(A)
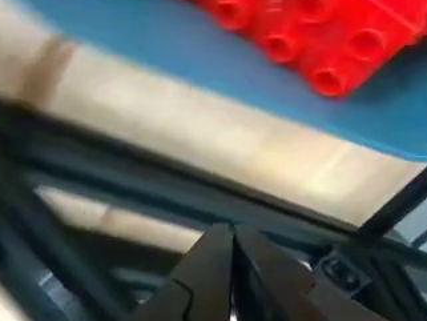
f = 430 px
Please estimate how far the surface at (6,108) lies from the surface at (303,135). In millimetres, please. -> 128
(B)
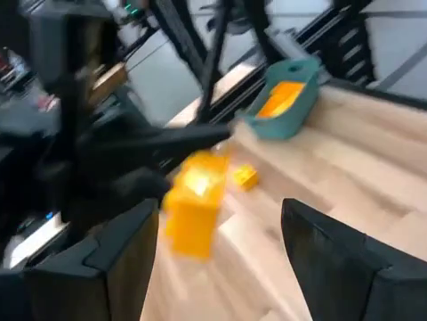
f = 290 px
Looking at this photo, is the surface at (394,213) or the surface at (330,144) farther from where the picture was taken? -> surface at (330,144)
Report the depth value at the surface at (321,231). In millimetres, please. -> 80
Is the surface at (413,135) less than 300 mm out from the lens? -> nope
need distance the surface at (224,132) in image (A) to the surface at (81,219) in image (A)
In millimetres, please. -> 74
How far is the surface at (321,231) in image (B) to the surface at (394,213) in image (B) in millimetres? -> 309
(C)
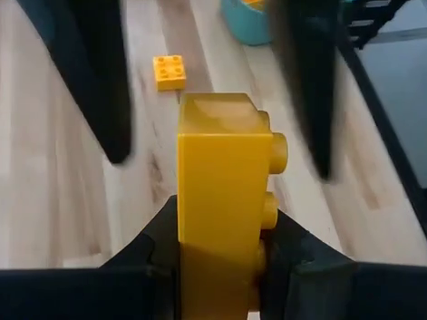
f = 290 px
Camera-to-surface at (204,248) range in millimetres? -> 72
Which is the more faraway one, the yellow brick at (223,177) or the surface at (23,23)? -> surface at (23,23)
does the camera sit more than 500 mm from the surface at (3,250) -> nope
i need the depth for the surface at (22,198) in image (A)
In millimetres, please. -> 142
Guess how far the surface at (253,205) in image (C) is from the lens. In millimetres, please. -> 68
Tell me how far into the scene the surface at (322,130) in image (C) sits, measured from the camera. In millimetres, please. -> 78
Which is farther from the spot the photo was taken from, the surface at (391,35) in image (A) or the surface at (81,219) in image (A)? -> surface at (81,219) in image (A)
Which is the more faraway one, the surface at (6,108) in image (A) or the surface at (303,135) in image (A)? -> surface at (303,135) in image (A)
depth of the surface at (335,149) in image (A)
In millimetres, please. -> 213
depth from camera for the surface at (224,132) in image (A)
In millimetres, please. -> 191
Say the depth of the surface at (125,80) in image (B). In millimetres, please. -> 1577
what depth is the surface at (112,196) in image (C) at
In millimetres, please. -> 276
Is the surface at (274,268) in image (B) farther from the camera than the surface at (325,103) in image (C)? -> yep
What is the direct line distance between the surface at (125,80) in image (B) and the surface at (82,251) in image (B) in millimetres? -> 1648
